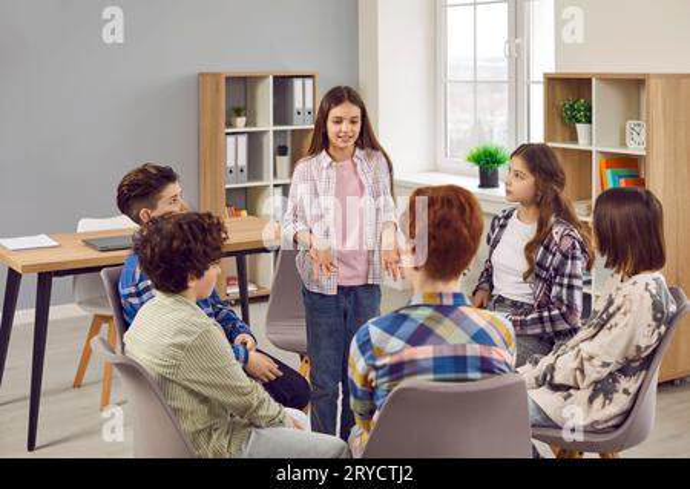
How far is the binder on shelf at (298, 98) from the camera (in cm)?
605.1
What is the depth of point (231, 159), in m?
5.934
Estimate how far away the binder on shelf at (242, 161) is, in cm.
596.5
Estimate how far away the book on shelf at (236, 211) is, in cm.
602.0
